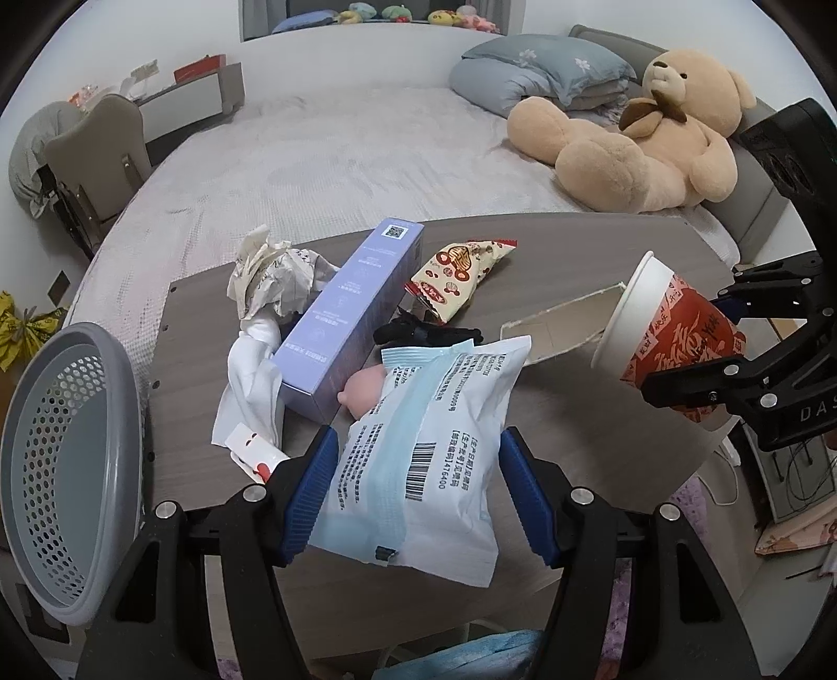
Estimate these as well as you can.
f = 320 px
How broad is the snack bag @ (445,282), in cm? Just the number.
3.5
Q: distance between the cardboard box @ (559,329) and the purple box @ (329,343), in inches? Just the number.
5.0
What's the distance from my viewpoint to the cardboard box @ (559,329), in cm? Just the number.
17.0
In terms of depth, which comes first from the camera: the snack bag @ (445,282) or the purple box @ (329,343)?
purple box
